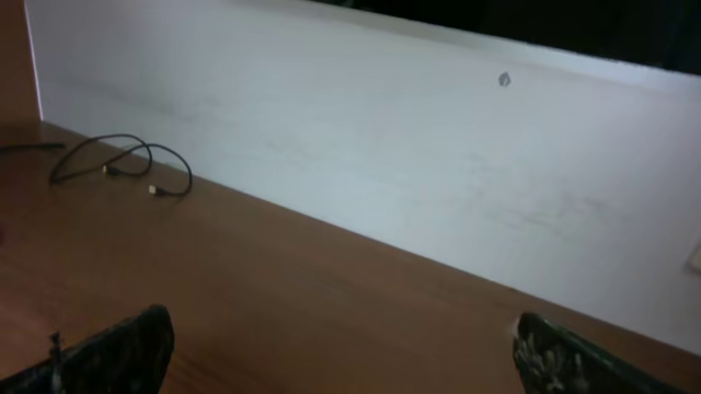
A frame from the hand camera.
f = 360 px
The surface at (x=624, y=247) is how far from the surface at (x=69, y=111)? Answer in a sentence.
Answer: The surface at (x=69, y=111) and the surface at (x=624, y=247) are 120.5 cm apart.
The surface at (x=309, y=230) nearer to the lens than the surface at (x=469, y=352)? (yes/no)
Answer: no
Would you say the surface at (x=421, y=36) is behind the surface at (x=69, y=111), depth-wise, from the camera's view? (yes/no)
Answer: no
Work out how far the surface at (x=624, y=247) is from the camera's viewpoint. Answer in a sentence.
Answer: The surface at (x=624, y=247) lies at roughly 56.5 cm from the camera.
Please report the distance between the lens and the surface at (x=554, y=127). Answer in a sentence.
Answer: The camera's distance to the surface at (x=554, y=127) comes out to 54.9 cm.
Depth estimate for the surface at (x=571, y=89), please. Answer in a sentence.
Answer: The camera is separated from the surface at (x=571, y=89) by 52.7 cm.
